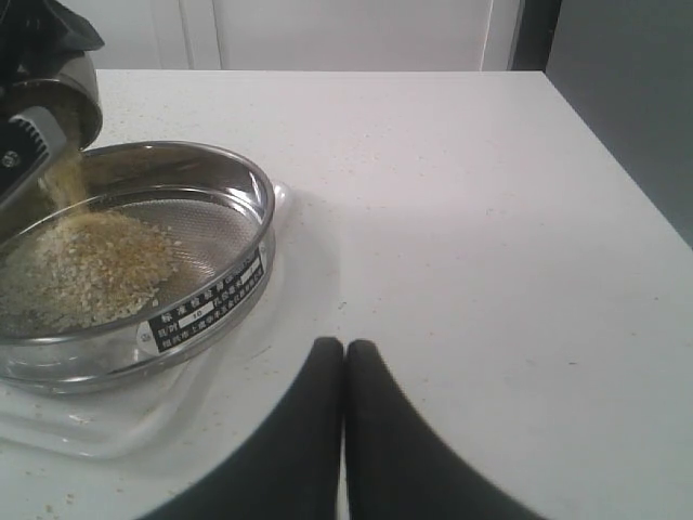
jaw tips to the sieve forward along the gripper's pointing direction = 31.8 cm.
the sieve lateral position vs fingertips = Left: 11.2 cm.
